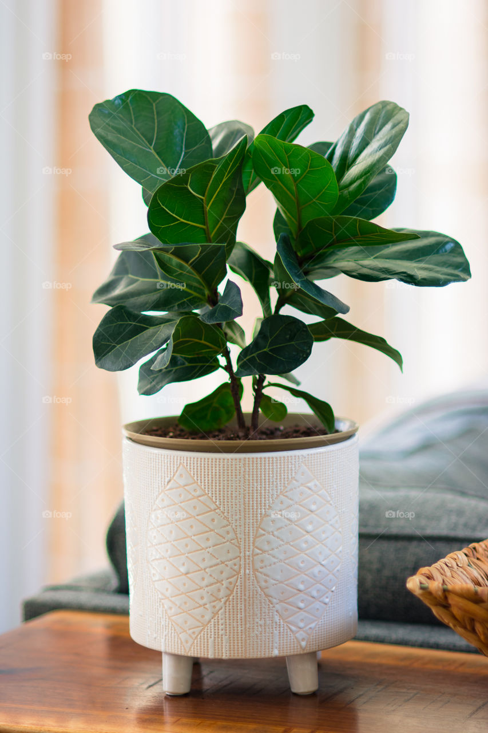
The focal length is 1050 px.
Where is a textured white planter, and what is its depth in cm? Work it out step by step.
Location: (242, 554)
Edge pixels: (127, 560), (356, 549)
Apparent span = √((356 − 127)² + (560 − 549)²) = 229 px
Real span ≈ 17.7 cm
Depth = focal length × real span / apparent span = 1050 × 17.7 / 229 = 81.2 cm
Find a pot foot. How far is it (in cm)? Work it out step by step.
Location: (302, 673)
Edge pixels: (302, 654), (304, 694)
Apparent span = √((304 − 302)² + (694 − 654)²) = 40 px
Real span ≈ 3.2 cm
Depth = focal length × real span / apparent span = 1050 × 3.2 / 40 = 84.0 cm
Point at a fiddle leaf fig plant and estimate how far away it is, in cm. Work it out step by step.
Location: (213, 259)
Edge pixels: (95, 335), (406, 127)
Apparent span = √((406 − 95)² + (335 − 127)²) = 374 px
Real span ≈ 29.2 cm
Depth = focal length × real span / apparent span = 1050 × 29.2 / 374 = 82.0 cm
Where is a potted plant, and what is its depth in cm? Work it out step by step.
Location: (182, 314)
Edge pixels: (235, 653), (266, 125)
Apparent span = √((266 − 235)² + (653 − 125)²) = 529 px
Real span ≈ 41.0 cm
Depth = focal length × real span / apparent span = 1050 × 41.0 / 529 = 81.4 cm
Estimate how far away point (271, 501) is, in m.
0.804
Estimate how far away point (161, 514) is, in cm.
81.9
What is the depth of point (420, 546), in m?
1.026
